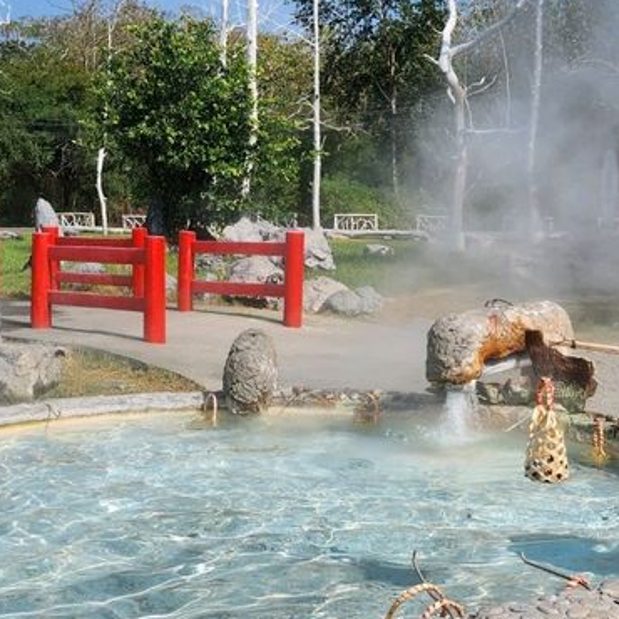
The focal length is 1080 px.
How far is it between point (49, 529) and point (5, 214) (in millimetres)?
29722

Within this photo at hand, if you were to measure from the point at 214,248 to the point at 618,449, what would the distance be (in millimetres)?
5698

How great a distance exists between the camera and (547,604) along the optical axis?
2671 mm

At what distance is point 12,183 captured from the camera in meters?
32.2

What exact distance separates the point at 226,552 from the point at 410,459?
5.62 ft

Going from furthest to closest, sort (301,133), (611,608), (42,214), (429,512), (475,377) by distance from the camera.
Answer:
(301,133) > (42,214) > (475,377) > (429,512) > (611,608)

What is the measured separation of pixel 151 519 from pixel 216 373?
2969 mm

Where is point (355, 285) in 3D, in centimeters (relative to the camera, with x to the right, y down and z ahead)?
(65, -34, 1527)

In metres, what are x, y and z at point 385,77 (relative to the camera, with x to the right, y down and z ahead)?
(2.13, -6.49, 30.69)

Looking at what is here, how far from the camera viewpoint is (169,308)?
11.2m

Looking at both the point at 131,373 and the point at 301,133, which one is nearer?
the point at 131,373

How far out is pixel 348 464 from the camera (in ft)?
19.0

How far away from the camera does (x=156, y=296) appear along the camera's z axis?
898cm

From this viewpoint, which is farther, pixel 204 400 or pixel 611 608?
pixel 204 400

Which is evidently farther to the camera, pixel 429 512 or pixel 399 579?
pixel 429 512

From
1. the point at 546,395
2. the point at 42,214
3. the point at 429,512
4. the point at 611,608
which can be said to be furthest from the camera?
the point at 42,214

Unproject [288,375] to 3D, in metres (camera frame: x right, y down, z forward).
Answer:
(-0.15, 0.47, 7.58)

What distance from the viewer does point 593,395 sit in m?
6.60

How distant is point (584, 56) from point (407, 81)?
982 cm

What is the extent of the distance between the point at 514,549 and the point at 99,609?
1.74m

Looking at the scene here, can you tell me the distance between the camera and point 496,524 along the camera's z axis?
4793 mm

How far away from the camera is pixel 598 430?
232 inches

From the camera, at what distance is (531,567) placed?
13.8 feet
